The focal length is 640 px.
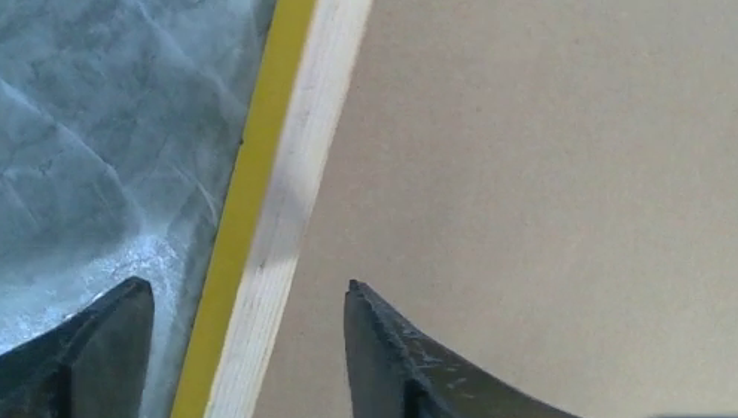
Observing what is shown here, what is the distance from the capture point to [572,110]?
0.221 meters

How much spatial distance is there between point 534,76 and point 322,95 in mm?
85

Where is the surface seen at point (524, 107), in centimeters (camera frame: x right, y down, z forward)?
(4.7, -3.2, 21.0)

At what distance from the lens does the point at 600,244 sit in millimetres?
243

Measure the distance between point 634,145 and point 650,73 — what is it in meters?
0.025

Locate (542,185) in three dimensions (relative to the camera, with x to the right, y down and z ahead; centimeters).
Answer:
(5.5, -0.8, 22.0)

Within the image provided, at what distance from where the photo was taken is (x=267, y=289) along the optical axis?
0.163 metres

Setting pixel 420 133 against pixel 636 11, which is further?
pixel 636 11

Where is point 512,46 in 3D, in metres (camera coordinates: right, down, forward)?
(0.042, -0.049, 0.202)

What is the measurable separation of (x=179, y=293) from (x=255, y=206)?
3.6 centimetres

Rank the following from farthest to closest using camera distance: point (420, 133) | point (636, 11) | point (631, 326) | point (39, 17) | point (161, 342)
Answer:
point (631, 326) > point (636, 11) > point (420, 133) > point (161, 342) > point (39, 17)

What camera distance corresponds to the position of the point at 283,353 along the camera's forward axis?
0.627 ft

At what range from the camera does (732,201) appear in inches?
11.38

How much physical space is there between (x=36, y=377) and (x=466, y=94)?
14.8cm

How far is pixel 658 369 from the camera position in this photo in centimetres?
29.3

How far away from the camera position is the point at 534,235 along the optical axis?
0.734 ft

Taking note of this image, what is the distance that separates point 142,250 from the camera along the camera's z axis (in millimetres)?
160

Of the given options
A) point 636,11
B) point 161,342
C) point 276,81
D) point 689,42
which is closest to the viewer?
point 276,81

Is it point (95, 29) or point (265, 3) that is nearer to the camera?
point (95, 29)

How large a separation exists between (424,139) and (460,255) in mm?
42

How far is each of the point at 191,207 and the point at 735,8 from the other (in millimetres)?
214

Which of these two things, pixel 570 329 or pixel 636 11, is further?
pixel 570 329

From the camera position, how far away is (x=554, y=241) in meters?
0.230
